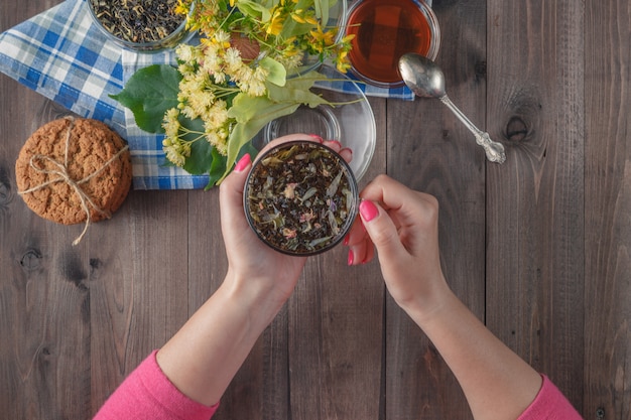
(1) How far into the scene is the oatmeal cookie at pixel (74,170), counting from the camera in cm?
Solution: 73.7
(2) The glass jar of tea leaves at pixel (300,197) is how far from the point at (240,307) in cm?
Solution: 12.4
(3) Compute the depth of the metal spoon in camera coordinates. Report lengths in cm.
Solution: 73.8
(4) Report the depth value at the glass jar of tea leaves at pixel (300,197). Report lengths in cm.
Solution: 64.2
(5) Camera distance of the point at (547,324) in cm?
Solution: 78.5
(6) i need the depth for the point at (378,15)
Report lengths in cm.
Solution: 74.4
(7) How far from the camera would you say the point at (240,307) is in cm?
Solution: 71.4
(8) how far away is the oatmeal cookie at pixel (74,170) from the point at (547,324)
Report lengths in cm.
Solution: 43.5
